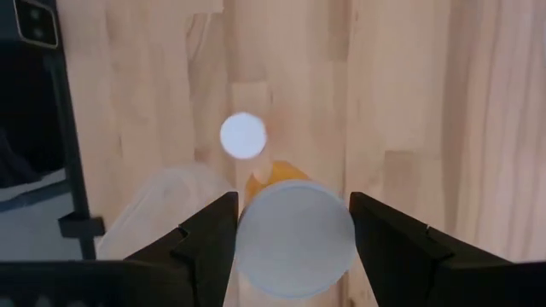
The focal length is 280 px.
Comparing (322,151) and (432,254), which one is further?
(322,151)

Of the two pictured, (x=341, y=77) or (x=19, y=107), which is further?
(x=19, y=107)

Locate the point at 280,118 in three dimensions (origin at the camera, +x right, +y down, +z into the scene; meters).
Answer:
(0.010, -0.044, 0.329)

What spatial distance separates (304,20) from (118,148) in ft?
0.89

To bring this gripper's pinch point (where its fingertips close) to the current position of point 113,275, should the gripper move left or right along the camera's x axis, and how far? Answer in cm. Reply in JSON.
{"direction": "left", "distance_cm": 3.0}

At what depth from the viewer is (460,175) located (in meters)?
0.33

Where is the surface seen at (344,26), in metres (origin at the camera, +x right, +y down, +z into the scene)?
(0.081, -0.146, 0.307)

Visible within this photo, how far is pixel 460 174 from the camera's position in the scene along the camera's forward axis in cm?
33.0

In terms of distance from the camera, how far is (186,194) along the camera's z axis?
35.0 centimetres

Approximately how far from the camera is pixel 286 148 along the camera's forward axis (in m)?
0.33

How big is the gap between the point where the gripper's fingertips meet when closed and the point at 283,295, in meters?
0.04

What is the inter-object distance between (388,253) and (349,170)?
265mm

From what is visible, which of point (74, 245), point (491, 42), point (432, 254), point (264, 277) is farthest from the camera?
point (74, 245)

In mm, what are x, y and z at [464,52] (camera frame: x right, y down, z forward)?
(216, -116, 306)

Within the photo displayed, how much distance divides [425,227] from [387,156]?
27.4cm

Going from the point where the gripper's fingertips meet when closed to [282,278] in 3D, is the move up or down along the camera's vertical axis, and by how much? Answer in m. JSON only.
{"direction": "down", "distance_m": 0.026}

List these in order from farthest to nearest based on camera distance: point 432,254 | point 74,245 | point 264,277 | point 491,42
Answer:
point 74,245
point 491,42
point 264,277
point 432,254

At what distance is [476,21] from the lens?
30.0 centimetres

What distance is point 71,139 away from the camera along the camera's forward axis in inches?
13.54

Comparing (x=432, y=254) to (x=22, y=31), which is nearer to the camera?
(x=432, y=254)

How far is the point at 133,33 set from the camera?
12.56 inches

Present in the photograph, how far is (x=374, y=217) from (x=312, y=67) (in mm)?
262

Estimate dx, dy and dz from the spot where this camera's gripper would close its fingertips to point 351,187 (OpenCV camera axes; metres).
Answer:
(0.087, 0.020, 0.230)

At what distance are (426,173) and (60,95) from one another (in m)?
0.46

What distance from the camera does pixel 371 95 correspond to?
0.32 m

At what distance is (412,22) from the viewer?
0.995ft

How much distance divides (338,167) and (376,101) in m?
0.09
